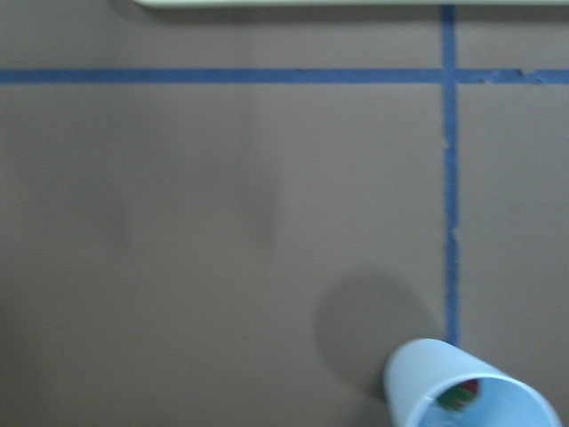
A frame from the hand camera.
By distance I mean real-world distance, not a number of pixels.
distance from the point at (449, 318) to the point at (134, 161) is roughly 9.4 inches
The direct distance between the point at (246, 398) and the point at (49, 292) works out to 6.0 inches.
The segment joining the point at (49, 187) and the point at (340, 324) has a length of 8.5 inches.
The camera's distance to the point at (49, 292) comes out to 11.1 inches.
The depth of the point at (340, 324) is 11.1 inches.
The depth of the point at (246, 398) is 11.2 inches.
